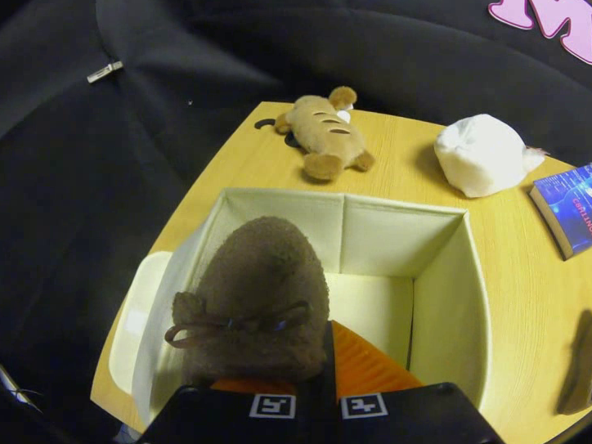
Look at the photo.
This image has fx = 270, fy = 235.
Is the open cream storage box near x=397, y=238 located more distant from the camera compared to the brown plush toy near x=323, y=132? Yes or no?
Answer:
no
Is the point at x=504, y=294 located more distant from the camera compared to the point at x=436, y=284? Yes or no?
Answer:
yes
Is the point at x=436, y=374 located more distant from the camera compared to the white plush near x=482, y=154? Yes or no?
Answer:
no
Is the wooden table near x=523, y=296 located more distant from the camera compared to the point at x=100, y=289? Yes or no?
Answer:
no
Is the point at x=477, y=138 located more distant from the camera compared to the point at x=414, y=217? Yes or no?
Answer:
yes
Tell me the distance from the camera to the point at x=486, y=68.
Answer:
380 millimetres
How far is the white plush near x=482, y=154 away from the wooden table near x=523, y=296?
Answer:
243 millimetres
